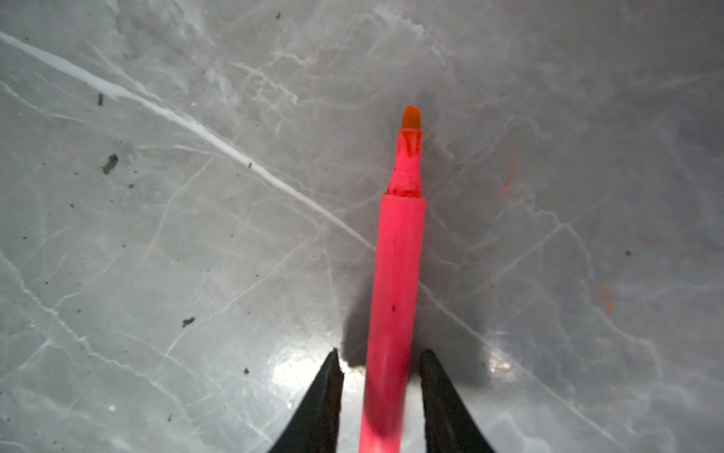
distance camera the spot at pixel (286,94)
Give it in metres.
0.093
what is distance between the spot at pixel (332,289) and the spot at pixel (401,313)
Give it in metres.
0.031
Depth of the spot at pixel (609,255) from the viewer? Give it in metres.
0.084
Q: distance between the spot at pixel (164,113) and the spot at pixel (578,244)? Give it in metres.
0.161
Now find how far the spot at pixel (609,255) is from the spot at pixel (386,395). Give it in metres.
0.086
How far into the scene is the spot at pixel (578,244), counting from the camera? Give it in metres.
0.085
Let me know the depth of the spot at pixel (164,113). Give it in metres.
0.101
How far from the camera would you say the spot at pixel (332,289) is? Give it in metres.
0.099
